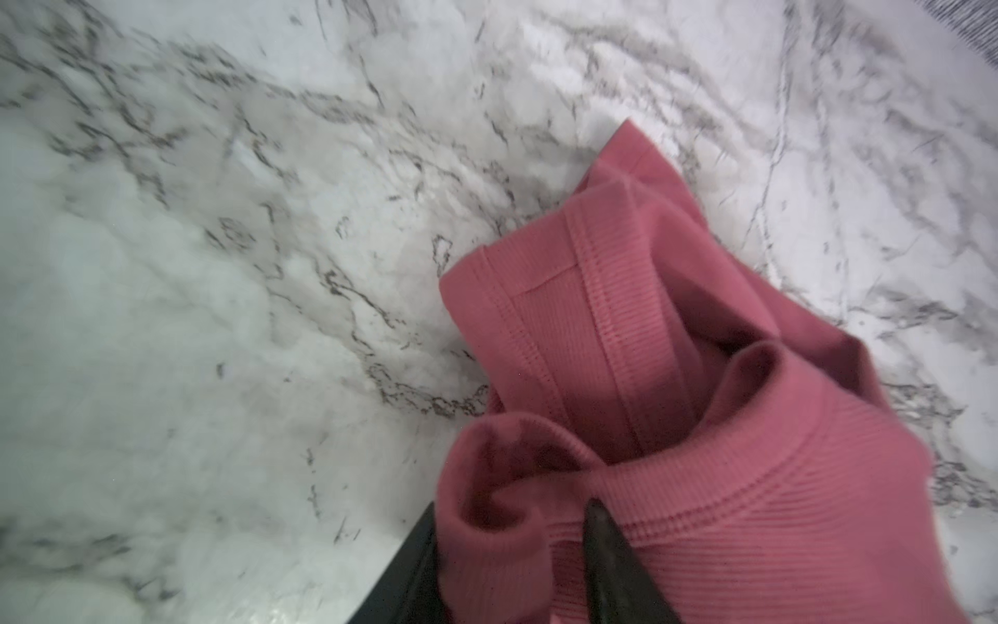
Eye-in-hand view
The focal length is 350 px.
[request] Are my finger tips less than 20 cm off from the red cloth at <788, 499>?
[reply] yes
